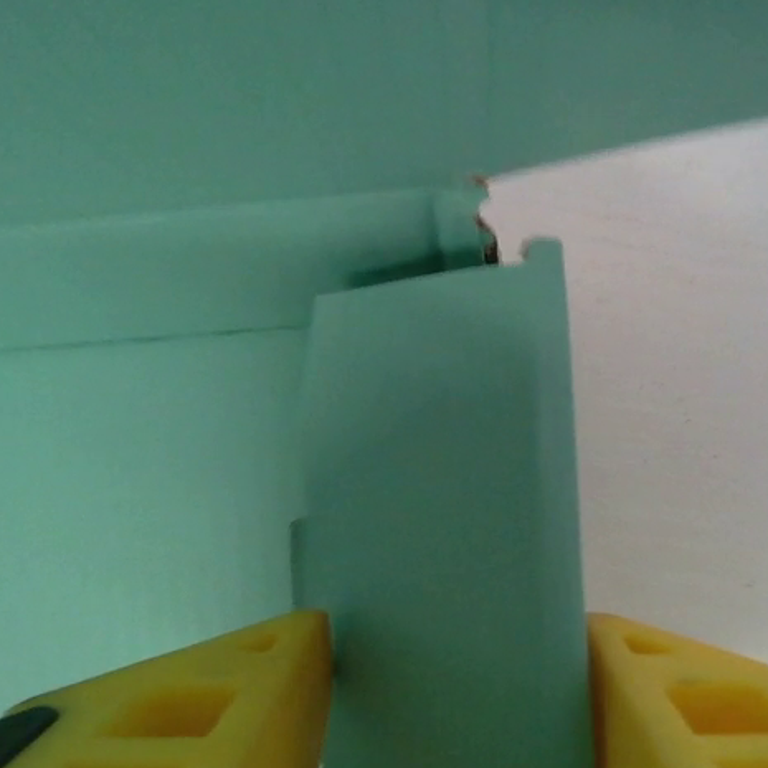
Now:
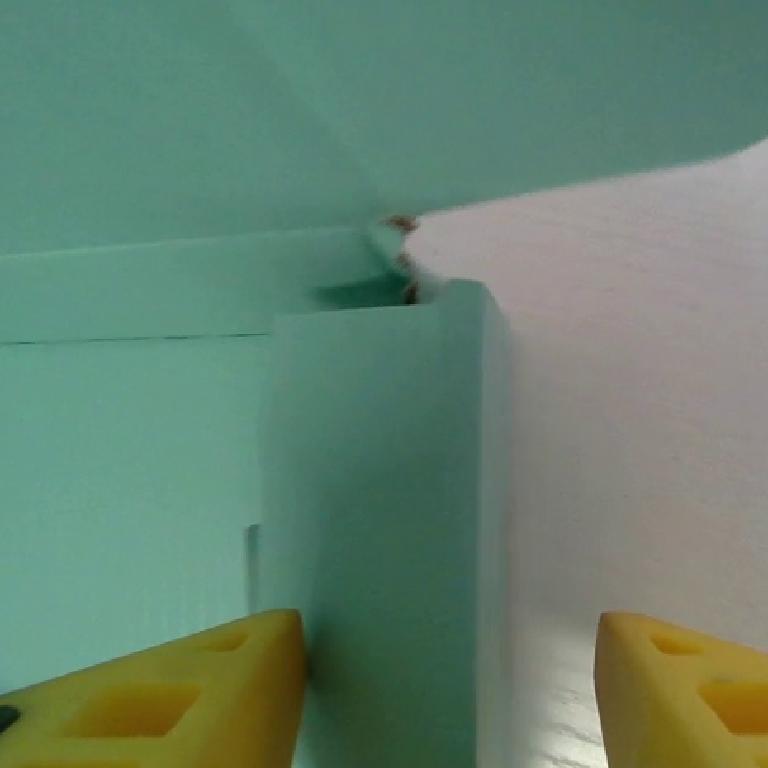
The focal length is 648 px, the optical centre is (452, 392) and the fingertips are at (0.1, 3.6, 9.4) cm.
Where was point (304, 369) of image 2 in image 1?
[358, 345]
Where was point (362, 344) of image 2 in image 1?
[424, 313]
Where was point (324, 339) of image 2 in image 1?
[382, 311]
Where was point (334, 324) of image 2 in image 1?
[395, 294]
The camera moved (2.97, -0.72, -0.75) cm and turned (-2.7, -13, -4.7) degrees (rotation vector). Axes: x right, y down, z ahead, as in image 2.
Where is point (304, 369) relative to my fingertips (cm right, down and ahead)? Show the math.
Match in image 1: (358, 345)
Lens distortion: small
Corrected for the turn = (358, 345) rotated by (2.7, 13, 4.7) degrees = (511, 313)
Shift in x = 511 − 304 = 207 px
Pixels from centre = 511 − 452 = 59 px
Depth = (focal length × move right − pixels from centre × move ahead) / shift = (648 × 2.97 − 59 × (-0.75)) / 207 = (1924.56 − (-44.25)) / 207 = 1968.81 / 207 = 9.5 cm
Right of the camera = (x − centre x) × depth / focal length = (304 − 452) × 9.5 / 648 = -2.2 cm
Down from the camera = (y − centre y) × depth / focal length = (369 − 392) × 9.5 / 648 = -0.3 cm
Offset = (right, down, depth) − fingertips = (-2.2, -0.3, 9.5) − (0.1, 3.6, 9.4) = (-2.3, -3.9, 0.1) cm
Between the fingers? no
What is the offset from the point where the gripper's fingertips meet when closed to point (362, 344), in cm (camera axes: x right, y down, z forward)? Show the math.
Match in image 1: (424, 313)
Lens distortion: small
Corrected for the turn = (424, 313) rotated by (2.7, 13, 4.7) degrees = (581, 284)
Shift in x = 581 − 362 = 219 px
Pixels from centre = 581 − 452 = 129 px
Depth = (focal length × move right − pixels from centre × move ahead) / shift = (648 × 2.97 − 129 × (-0.75)) / 219 = (1924.56 − (-96.75)) / 219 = 2021.31 / 219 = 9.2 cm
Right of the camera = (x − centre x) × depth / focal length = (362 − 452) × 9.2 / 648 = -1.3 cm
Down from the camera = (y − centre y) × depth / focal length = (344 − 392) × 9.2 / 648 = -0.7 cm
Offset = (right, down, depth) − fingertips = (-1.3, -0.7, 9.2) − (0.1, 3.6, 9.4) = (-1.4, -4.3, -0.2) cm
Between the fingers? no
